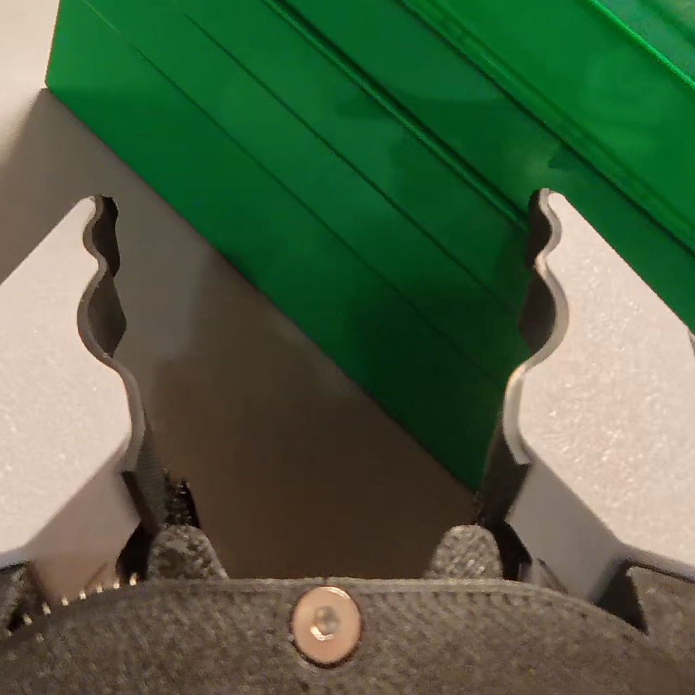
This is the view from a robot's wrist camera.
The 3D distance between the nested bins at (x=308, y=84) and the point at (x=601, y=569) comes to 0.153 m.
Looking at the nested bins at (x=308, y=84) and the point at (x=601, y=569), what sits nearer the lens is the point at (x=601, y=569).
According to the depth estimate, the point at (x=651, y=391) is 0.082 m from the camera.
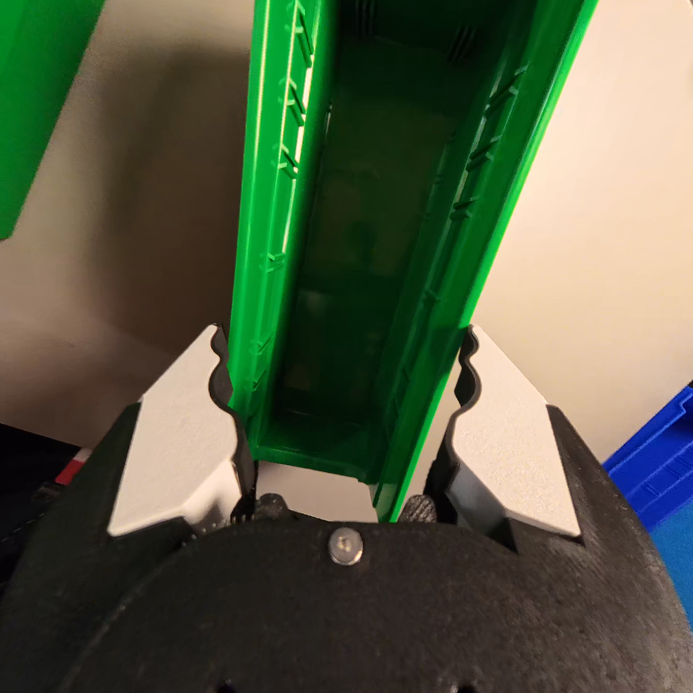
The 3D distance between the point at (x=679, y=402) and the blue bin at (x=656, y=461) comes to 0.212 m.
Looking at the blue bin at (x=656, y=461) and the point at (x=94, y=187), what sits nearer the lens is the point at (x=94, y=187).
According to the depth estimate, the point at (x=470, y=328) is 0.123 m from the camera.
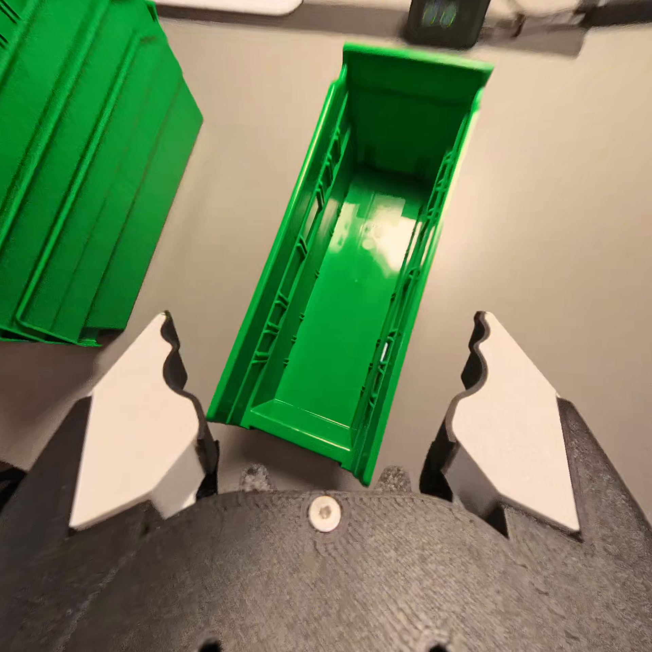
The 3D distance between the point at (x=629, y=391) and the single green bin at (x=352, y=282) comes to 0.254 m.
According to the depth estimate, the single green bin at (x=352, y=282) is 0.273 m from the camera.
